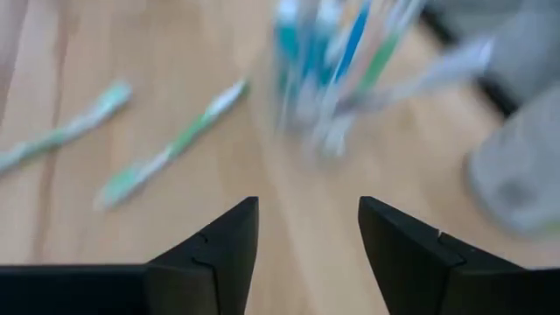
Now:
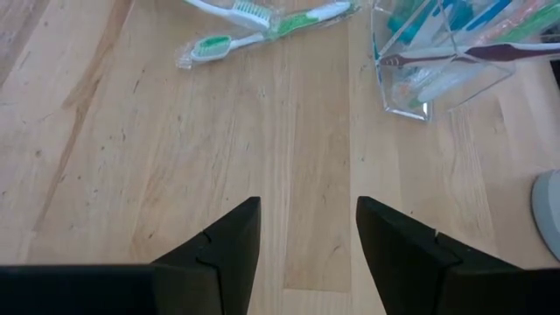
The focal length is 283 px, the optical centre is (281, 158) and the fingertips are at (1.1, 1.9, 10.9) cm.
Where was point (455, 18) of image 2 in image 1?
[321, 76]
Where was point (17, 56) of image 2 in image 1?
out of view
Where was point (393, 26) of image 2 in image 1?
[283, 83]
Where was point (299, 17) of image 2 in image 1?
[195, 124]
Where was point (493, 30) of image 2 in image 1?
[351, 78]
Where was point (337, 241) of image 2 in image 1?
[303, 301]
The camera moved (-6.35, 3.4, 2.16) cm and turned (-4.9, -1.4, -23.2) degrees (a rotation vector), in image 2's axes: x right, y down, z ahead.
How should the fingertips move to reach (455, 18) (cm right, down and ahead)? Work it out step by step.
Same point in image 1: (321, 76)
Lens distortion: small
Without the rotation = (321, 76) rotated by (4.9, 1.4, 23.2) degrees = (364, 74)
Shift in x = 364 - 455 = -91 px
Pixels from centre = 364 - 281 = 83 px
Depth = (focal length * move right - pixels from centre * move ahead) / shift = (283 * (-6.35) - 83 * 2.16) / (-91) = (-1797.05 - 179.28) / (-91) = -1976.33 / (-91) = 21.7 cm
Right of the camera ~ 13.5 cm
Down from the camera ~ -10.8 cm
Offset = (right, down, depth) - fingertips = (13.5, -10.8, 21.7) - (1.1, 1.9, 10.9) = (12.4, -12.7, 10.8) cm
Is that point where the fingertips would close? no
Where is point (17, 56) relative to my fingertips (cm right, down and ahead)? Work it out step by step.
Same point in image 1: out of view, so can't triangulate
Estimated depth ~ 17.9 cm
Right of the camera ~ -16.9 cm
Down from the camera ~ -6.6 cm
Offset = (right, down, depth) - fingertips = (-16.9, -6.6, 17.9) - (1.1, 1.9, 10.9) = (-18.0, -8.5, 7.0) cm
Is that point where the fingertips would close? no
